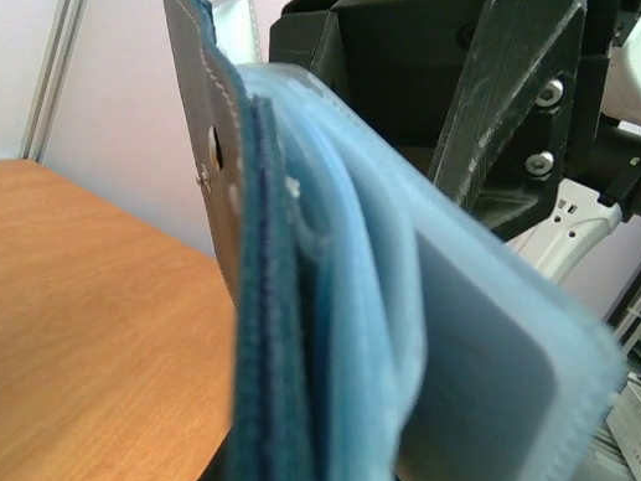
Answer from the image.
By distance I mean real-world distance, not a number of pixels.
[INFO] d(the point at (171, 342), the point at (130, 368)): 7.2 centimetres.
[INFO] the point at (171, 342) depth (from camera): 54.5 centimetres.
[INFO] farther from viewpoint the point at (53, 480) vs the point at (600, 4): The point at (53, 480).
[INFO] the point at (130, 368) camera distance: 47.7 centimetres.
[INFO] distance from the point at (600, 4) to the point at (86, 146): 87.7 centimetres.
[INFO] depth reading for the point at (86, 146): 84.8 centimetres.
